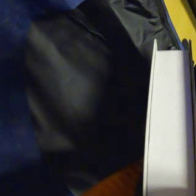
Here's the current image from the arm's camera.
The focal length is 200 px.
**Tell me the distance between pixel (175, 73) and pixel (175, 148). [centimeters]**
approx. 6.8 centimeters

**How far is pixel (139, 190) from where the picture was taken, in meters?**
approx. 0.103 meters

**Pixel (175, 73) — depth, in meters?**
approx. 0.145 meters

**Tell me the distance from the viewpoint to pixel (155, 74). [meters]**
approx. 0.151 meters

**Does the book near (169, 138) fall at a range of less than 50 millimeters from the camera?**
nope

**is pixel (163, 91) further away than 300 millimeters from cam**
nope

